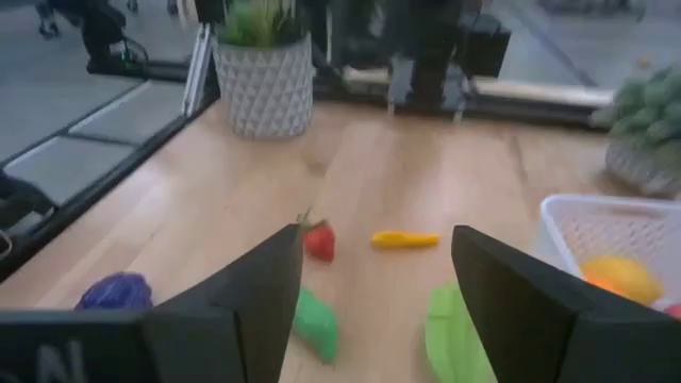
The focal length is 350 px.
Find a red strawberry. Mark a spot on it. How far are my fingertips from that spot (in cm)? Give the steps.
Where the fingertips would meet: at (372, 247), depth ≈ 10.9 cm
Red strawberry: at (320, 238), depth ≈ 31.3 cm
Ahead = object depth - fingertip depth = 31.3 - 10.9 = 20.4 cm
Right of the fingertips ≈ -2.7 cm
Down from the fingertips ≈ 2.7 cm
Total distance = √(ahead² + right² + down²) = √(20.4² + (-2.7)² + 2.7²) = 20.8 cm
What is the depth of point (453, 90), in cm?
57.6
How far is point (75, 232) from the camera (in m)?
0.34
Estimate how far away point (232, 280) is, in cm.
6.8
